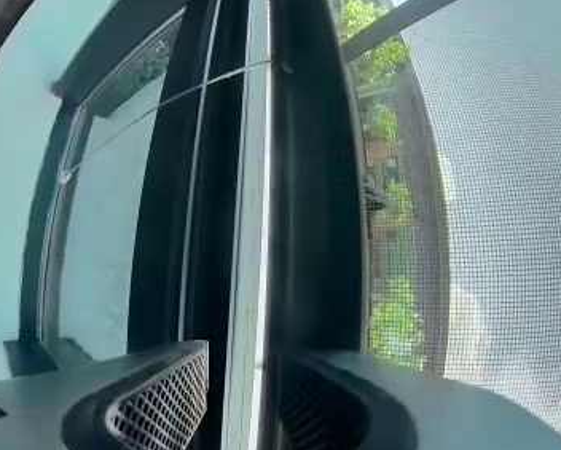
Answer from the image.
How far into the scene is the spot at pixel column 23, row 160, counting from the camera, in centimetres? 51 cm
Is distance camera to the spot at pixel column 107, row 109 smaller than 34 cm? nope
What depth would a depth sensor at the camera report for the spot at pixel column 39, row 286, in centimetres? 53 cm
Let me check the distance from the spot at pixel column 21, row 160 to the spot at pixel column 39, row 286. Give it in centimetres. 43 cm
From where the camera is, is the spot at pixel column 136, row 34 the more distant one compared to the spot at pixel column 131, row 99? nope
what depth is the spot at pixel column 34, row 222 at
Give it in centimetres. 54 cm
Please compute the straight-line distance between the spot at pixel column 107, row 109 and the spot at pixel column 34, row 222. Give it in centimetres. 48 cm
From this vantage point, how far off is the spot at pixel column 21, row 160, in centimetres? 51 cm
